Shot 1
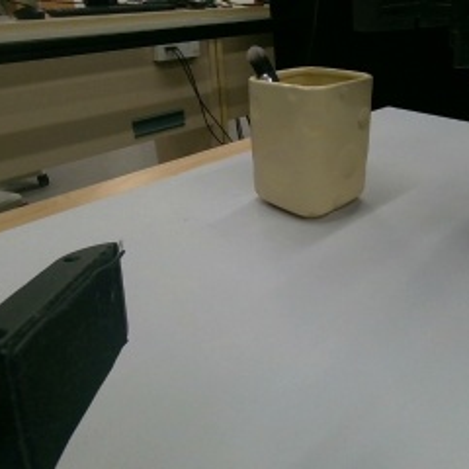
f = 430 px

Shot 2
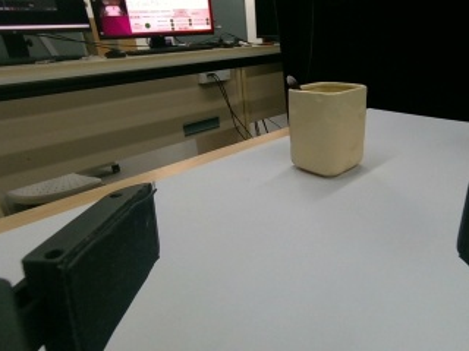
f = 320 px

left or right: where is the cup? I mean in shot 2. right
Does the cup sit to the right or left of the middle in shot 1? right
